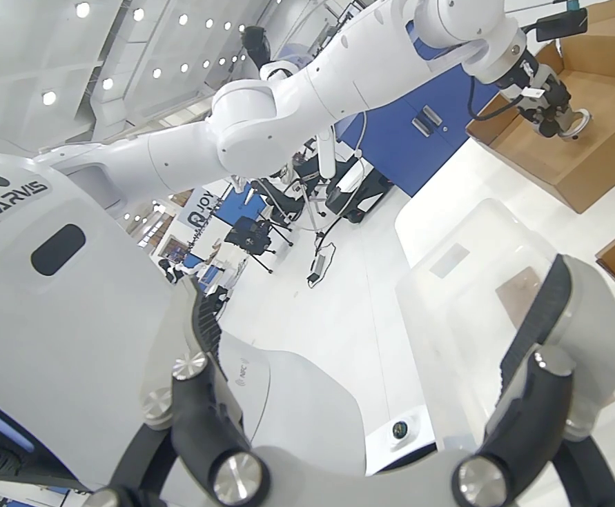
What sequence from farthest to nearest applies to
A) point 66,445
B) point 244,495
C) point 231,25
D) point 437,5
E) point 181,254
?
point 231,25
point 181,254
point 437,5
point 66,445
point 244,495

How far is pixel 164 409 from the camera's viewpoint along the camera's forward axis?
0.273ft

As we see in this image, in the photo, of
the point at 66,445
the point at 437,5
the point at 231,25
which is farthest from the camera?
the point at 231,25

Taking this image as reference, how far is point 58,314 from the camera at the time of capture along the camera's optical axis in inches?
11.62

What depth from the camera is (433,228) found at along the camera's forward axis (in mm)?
632

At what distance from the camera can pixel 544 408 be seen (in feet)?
0.20

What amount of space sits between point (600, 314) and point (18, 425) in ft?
1.25

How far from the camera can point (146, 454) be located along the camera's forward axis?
0.260 feet

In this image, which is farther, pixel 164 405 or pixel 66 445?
pixel 66 445

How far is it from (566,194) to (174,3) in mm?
6457

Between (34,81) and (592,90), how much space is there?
5.60 m

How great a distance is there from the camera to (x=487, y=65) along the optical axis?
380 mm

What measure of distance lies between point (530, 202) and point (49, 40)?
17.807 ft

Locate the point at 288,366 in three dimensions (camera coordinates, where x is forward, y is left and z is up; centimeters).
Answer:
(45.1, 2.1, -15.1)

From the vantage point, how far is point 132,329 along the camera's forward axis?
33.9cm

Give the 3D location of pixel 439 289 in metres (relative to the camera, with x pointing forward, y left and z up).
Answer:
(0.503, -0.214, -0.055)

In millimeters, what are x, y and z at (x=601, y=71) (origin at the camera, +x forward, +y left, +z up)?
(464, -482, 303)

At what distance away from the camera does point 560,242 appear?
1.280ft

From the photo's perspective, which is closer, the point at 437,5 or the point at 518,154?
the point at 437,5

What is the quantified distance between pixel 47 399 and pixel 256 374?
198 mm

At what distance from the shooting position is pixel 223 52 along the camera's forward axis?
6.24 metres

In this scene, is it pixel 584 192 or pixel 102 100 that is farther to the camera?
pixel 102 100

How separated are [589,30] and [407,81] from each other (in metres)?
0.38
